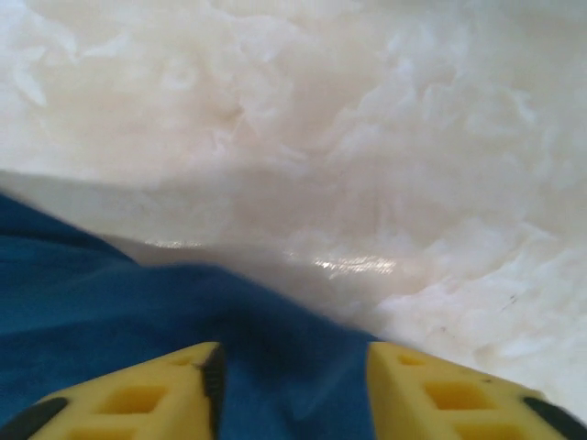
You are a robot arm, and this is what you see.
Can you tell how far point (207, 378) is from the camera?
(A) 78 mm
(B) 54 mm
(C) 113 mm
(A) 78 mm
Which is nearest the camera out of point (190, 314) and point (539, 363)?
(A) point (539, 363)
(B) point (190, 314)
(B) point (190, 314)
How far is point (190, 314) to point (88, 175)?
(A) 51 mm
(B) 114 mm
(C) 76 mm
(C) 76 mm
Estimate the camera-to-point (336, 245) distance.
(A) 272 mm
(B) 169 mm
(B) 169 mm
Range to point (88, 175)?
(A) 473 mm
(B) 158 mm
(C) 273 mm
(B) 158 mm
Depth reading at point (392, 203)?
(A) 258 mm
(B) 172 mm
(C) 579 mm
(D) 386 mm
(B) 172 mm
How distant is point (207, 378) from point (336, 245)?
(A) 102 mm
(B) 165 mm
(A) 102 mm
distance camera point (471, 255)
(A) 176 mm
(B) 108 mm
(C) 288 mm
(A) 176 mm
